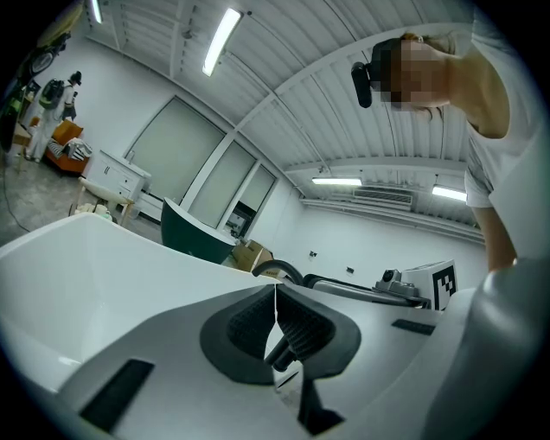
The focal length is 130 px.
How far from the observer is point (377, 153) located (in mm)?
1744

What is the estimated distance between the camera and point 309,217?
4.267 m

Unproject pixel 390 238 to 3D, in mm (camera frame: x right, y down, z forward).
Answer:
(2672, 418, 2440)

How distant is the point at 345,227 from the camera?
3.304 meters

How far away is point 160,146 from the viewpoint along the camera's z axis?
200.0cm

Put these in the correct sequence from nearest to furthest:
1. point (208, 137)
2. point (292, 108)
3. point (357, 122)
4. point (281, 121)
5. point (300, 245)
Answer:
1. point (357, 122)
2. point (292, 108)
3. point (281, 121)
4. point (208, 137)
5. point (300, 245)

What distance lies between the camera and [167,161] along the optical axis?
217.7 cm

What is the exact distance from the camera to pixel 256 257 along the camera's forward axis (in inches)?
96.46

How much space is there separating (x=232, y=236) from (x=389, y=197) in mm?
3872

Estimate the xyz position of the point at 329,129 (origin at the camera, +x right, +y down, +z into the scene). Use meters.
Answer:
(0.924, -1.530, 1.848)

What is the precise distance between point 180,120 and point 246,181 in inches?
84.40

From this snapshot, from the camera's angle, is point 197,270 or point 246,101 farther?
point 246,101

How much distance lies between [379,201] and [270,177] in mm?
2949

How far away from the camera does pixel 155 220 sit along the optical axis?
216.5cm

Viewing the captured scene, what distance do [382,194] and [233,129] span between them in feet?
12.130

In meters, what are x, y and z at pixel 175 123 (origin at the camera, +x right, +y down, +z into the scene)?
(-2.141, -2.110, 2.033)

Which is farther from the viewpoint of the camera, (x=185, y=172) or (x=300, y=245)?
(x=300, y=245)

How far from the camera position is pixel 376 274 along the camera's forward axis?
2356 millimetres

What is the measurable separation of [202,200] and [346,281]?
390.5 cm

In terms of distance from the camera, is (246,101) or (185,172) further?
(185,172)

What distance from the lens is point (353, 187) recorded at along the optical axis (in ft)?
9.452

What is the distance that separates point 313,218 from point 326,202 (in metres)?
0.731

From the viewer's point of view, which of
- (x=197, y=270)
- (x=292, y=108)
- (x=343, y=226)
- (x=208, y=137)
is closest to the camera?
(x=197, y=270)
